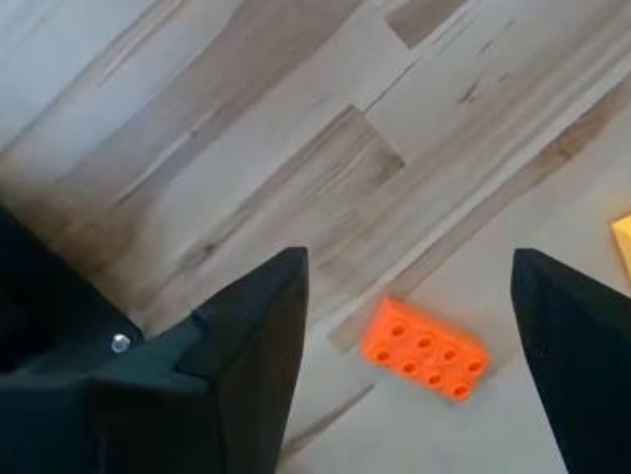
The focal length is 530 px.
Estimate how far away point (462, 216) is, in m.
0.292
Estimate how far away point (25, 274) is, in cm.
24.6
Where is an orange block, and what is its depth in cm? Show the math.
Location: (411, 343)
Opposite edges: (370, 324), (478, 378)
Apparent size = sqrt((478 - 370)^2 + (378 - 324)^2) = 121 px
Physical size: about 6.8 cm
Depth = focal length * physical size / apparent size = 530 * 6.8 / 121 = 29.8 cm
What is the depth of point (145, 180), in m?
0.269
